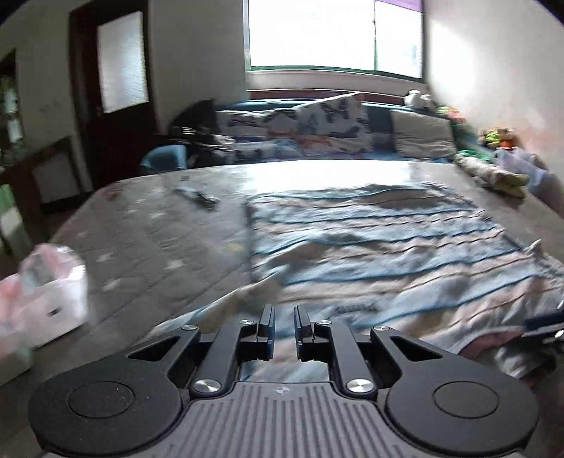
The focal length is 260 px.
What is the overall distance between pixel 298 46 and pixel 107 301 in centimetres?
299.3

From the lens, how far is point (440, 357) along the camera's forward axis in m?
0.067

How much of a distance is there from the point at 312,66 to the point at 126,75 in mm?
1992

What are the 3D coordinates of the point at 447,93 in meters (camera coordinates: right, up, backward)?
(1.761, 1.645, -2.041)

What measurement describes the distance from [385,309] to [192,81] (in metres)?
2.206

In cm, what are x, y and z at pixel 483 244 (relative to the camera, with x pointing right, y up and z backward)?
(29.4, 0.1, -30.3)

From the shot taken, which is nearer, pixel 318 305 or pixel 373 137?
pixel 318 305

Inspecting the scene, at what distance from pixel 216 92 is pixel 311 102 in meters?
0.771

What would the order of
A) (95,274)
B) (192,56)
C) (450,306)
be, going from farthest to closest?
1. (192,56)
2. (95,274)
3. (450,306)

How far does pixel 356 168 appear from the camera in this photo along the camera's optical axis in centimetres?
55.1

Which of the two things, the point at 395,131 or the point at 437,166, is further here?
the point at 395,131

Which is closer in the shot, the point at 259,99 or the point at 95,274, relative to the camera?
the point at 95,274

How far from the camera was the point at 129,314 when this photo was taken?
0.739ft

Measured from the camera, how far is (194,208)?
1.342ft

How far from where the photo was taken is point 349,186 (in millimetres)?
467

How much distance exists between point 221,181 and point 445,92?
2.908 metres

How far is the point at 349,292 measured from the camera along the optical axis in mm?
248

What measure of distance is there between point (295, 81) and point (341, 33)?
85.6 cm

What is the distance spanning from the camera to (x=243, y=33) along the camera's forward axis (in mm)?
1551

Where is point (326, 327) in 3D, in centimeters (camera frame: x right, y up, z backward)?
(1.7, -3.4, -10.2)

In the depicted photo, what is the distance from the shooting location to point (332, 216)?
1.237 ft

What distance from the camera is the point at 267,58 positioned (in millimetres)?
2272

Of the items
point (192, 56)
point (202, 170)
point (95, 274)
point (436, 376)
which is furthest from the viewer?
point (192, 56)
